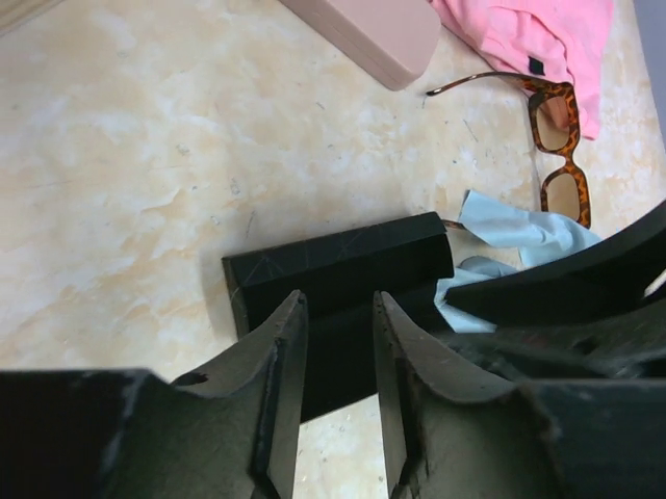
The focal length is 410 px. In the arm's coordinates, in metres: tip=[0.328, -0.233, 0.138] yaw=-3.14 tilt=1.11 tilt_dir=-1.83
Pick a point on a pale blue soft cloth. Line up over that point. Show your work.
Pale blue soft cloth: pixel (544, 238)
Where the gripper would land: (253, 310)
Offset right in the image: about 0.245 m
Offset up in the image: about 0.064 m
Image right, in the arm's axes = (cos(yaw), sin(yaw)) = (cos(-3.14), sin(-3.14)) = (-1.000, -0.002)
Image up, in the arm's axes = (-sin(yaw), cos(yaw)) = (0.002, -1.000)
Move = offset right * image right + offset up * image up = 0.245 * (-1.000, -0.002) + 0.064 * (0.002, -1.000) = (-0.245, -0.064) m
Target = tip + move = (0.328, -0.233) + (-0.245, -0.064) = (0.083, -0.297) m
Length of the move = sqrt((-0.245)^2 + (-0.064)^2) = 0.253 m
Lined up to begin with (within 0.02 m)? 0.253 >= 0.02, so no
